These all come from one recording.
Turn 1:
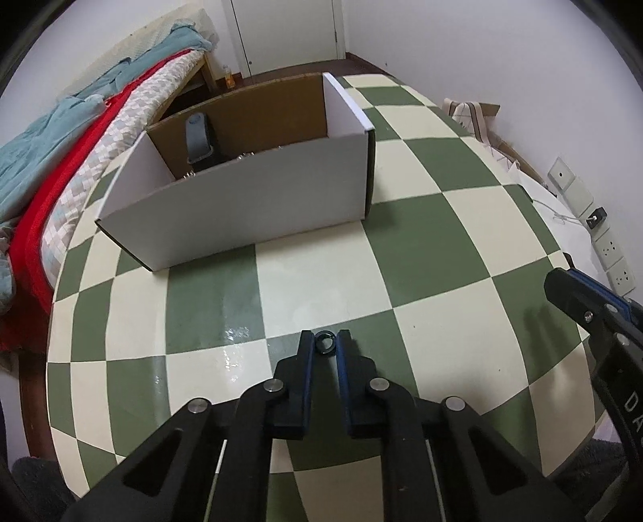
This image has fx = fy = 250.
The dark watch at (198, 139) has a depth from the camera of 153 mm.
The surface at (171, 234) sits 135 mm from the camera.
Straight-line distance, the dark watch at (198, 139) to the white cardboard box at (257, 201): 90 mm.
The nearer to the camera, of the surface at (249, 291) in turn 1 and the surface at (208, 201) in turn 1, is the surface at (208, 201) in turn 1.
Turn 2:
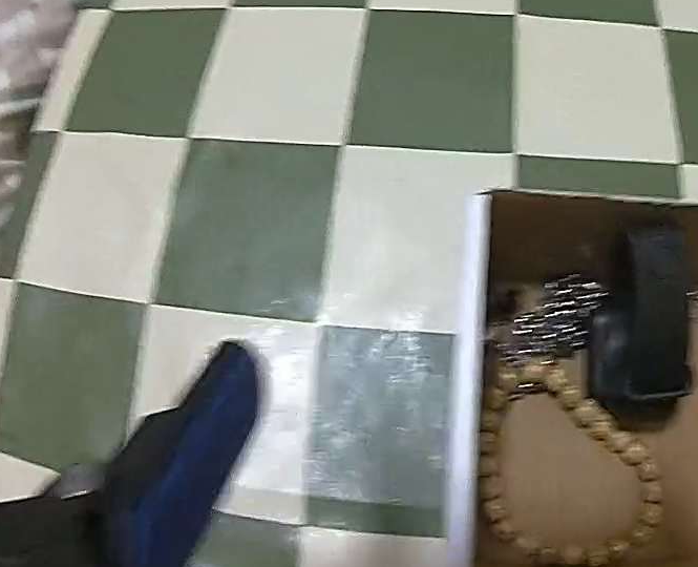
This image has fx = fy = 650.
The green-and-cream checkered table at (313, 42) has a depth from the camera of 296 mm.
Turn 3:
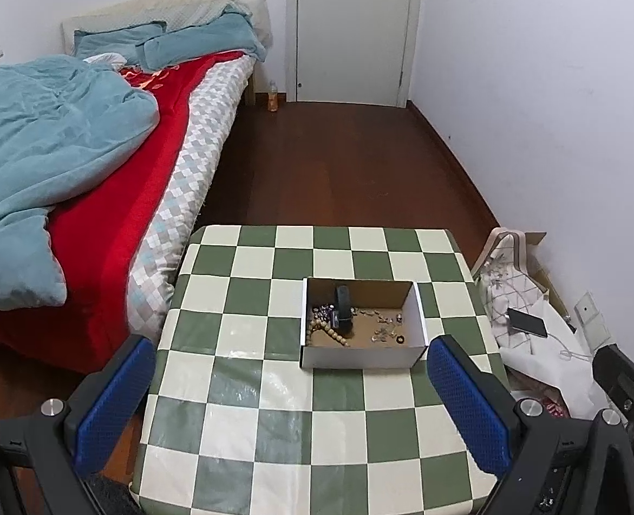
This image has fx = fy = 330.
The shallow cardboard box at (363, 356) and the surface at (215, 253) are 342 mm apart.
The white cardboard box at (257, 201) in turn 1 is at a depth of 132 mm.
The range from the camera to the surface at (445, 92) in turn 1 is 791 mm.
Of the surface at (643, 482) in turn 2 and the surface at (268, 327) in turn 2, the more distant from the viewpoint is the surface at (268, 327) in turn 2.
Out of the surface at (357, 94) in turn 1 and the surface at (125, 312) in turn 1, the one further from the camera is the surface at (357, 94) in turn 1.
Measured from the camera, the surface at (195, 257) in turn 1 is 162 mm away.
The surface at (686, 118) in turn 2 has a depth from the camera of 256 mm.
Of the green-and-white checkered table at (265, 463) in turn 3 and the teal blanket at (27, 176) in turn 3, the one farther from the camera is the teal blanket.
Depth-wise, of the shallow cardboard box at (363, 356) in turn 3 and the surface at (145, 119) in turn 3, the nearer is the shallow cardboard box at (363, 356) in turn 3.
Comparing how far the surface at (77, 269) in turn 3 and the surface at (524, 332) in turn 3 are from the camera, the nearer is the surface at (77, 269) in turn 3.
